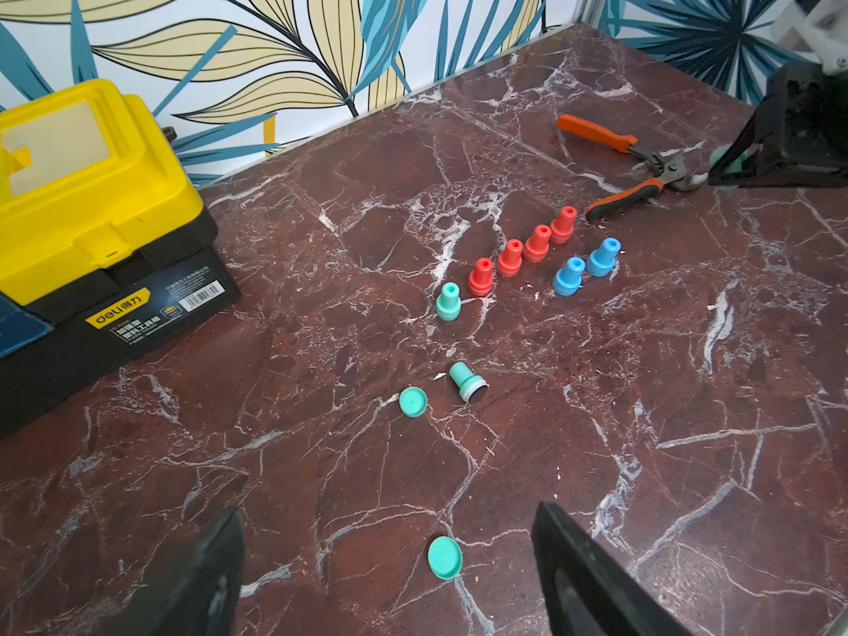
> Considering only horizontal position, should the yellow toolbox at (52, 263) be moved right or left to be centred in the frame?
Right.
> The yellow toolbox at (52, 263) is where the teal cap at (444, 557) has to end up. Which way does it move, left or right?
Left.
> Starting at the yellow toolbox at (52, 263) in the picture, would you move down or up to reach the teal cap at (444, 557)?
Down.
